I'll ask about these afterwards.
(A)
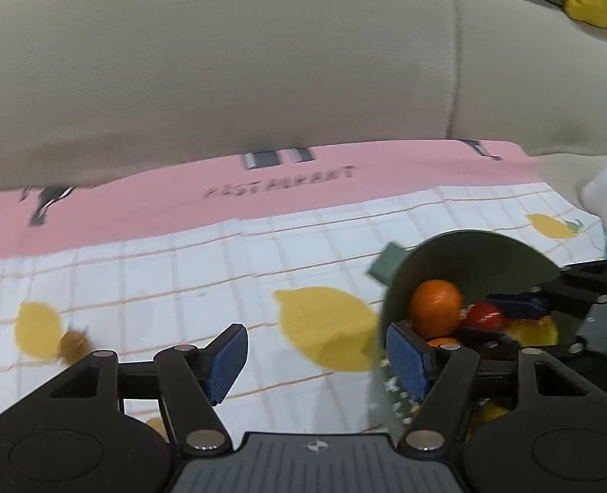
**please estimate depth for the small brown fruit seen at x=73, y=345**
9.0 in.

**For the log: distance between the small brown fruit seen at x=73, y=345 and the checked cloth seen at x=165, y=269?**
roughly 4.2 in

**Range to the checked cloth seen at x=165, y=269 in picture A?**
The depth is 12.1 in.

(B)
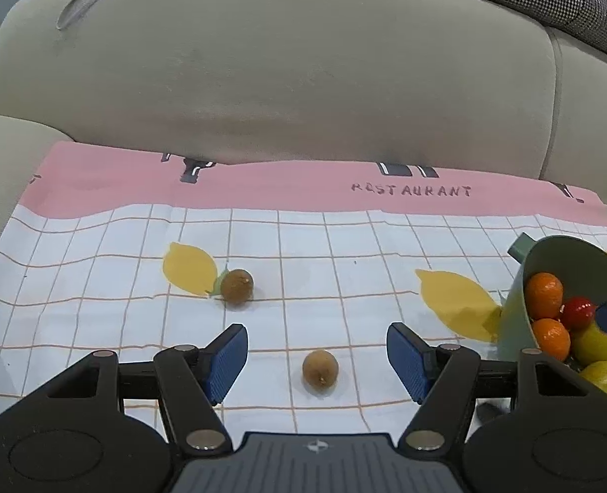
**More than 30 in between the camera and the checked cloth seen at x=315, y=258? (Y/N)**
N.

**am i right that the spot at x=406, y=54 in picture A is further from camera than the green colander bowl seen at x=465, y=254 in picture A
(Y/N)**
Y.

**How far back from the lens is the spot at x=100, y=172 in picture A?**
Roughly 15.7 in from the viewpoint.

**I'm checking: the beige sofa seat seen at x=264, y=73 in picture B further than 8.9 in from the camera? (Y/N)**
Y.

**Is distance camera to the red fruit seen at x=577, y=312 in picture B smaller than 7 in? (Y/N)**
N.

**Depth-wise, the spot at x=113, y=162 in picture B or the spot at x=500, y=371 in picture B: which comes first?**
The spot at x=500, y=371 in picture B, I think.

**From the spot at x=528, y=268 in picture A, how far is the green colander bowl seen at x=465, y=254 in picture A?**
Close to 2.3 in.

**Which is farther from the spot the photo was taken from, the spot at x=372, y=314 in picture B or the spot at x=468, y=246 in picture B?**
The spot at x=468, y=246 in picture B is the farther one.

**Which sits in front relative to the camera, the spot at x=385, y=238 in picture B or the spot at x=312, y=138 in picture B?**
The spot at x=385, y=238 in picture B is closer.

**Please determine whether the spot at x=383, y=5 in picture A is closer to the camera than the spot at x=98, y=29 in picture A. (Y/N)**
N.

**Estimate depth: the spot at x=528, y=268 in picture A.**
Roughly 10.2 in.

